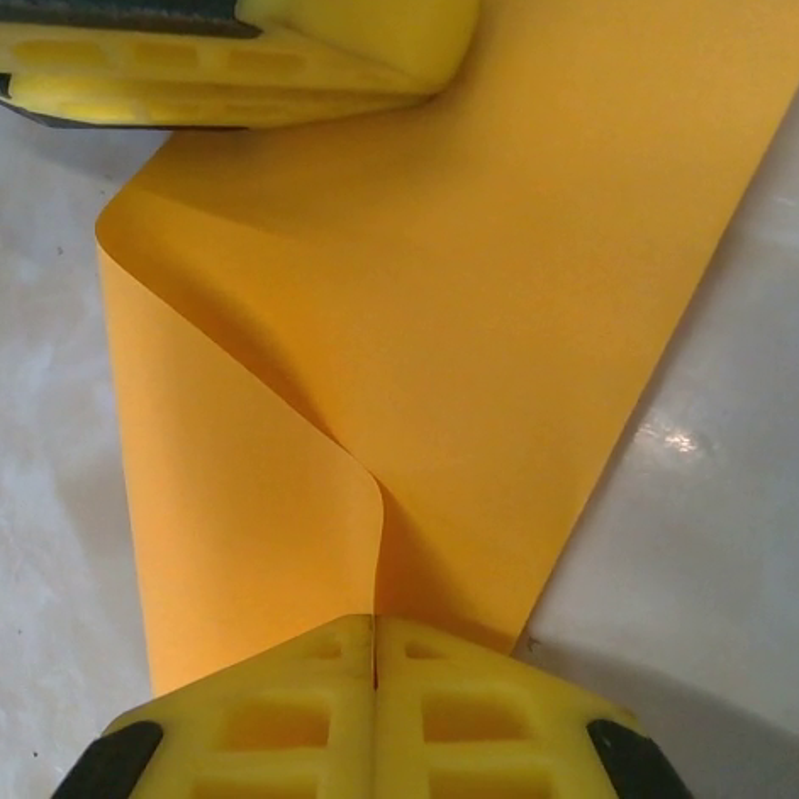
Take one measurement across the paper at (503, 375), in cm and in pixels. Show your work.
Actual size: about 7.5 cm
Edges: (465, 66), (532, 603)
Size in pixels = sqrt((532 - 465)^2 + (603 - 66)^2) = 541 px
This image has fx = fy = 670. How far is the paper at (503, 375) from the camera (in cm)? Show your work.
Depth = focal length * actual size / size in pixels = 670 * 7.5 / 541 = 9.3 cm
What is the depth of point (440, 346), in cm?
9.5
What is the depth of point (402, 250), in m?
0.099
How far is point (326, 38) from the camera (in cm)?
6.9
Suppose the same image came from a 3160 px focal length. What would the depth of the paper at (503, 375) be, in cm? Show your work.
Depth = focal length * actual size / size in pixels = 3160 * 7.5 / 541 = 43.8 cm
